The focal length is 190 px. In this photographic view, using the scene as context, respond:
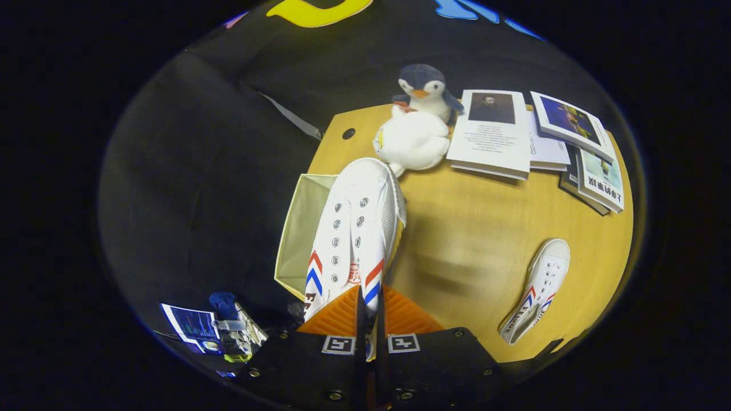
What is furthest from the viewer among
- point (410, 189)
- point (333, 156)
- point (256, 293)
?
point (256, 293)

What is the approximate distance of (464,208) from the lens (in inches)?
13.78

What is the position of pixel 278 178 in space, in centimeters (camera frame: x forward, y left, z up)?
(91.9, 50.0, 21.6)

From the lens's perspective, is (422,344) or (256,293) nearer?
(422,344)

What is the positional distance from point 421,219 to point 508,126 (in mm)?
300

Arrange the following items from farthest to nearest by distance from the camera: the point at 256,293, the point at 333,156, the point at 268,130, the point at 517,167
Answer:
1. the point at 256,293
2. the point at 268,130
3. the point at 333,156
4. the point at 517,167

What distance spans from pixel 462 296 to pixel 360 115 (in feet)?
2.35

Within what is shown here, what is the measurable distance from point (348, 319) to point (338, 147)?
62.2 cm

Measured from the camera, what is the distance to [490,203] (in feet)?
1.06

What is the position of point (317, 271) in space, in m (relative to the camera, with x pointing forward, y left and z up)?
(0.151, 0.046, -0.058)

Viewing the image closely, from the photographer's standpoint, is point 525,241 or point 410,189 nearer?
point 525,241

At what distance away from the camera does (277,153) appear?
865mm

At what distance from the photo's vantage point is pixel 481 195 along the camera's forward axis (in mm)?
337

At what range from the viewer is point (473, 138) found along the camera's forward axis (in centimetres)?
30.3

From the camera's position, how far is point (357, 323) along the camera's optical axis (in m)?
0.09

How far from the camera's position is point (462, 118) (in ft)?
1.07

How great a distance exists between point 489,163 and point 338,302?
329 millimetres

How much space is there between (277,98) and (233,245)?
905 millimetres

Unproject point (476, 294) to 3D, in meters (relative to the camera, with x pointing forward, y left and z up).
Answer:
(0.284, -0.201, -0.179)

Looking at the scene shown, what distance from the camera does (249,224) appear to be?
2.770 ft

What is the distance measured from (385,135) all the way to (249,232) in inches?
35.15

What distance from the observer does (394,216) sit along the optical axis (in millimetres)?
134

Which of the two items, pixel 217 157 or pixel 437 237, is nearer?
pixel 437 237
